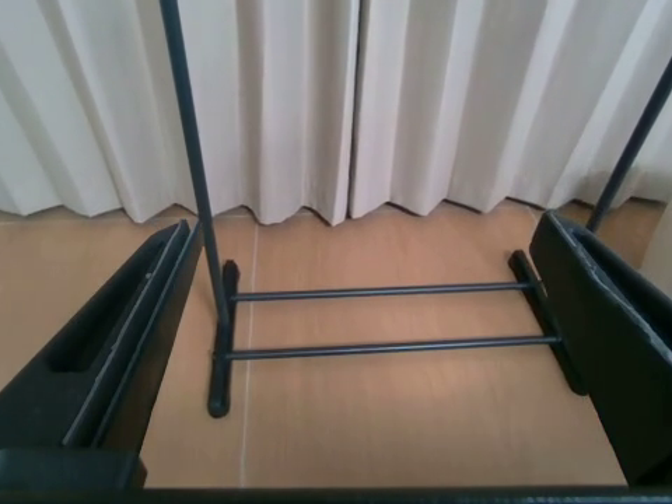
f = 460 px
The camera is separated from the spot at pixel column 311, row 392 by 92.2 centimeters.
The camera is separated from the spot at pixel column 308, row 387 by 93.2 centimeters.
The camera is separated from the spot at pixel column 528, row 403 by 92.1 centimeters.
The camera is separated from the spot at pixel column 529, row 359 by 100.0 centimeters.
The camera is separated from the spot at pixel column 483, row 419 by 89.5 centimeters.
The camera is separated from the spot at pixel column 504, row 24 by 102.0 centimeters.
